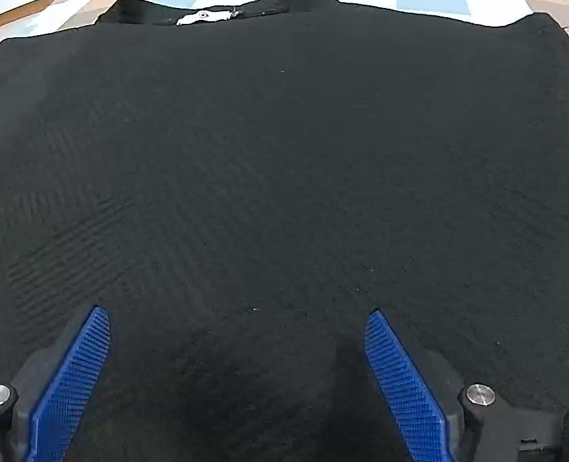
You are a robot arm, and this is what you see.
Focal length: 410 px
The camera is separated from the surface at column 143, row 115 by 23.1 centimeters.
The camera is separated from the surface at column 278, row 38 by 26.3 centimeters.
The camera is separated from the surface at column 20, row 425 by 6.1 centimeters.
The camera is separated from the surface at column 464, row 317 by 14.2 centimeters.
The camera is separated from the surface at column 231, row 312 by 15.5 centimeters.
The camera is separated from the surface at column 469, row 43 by 23.0 centimeters.
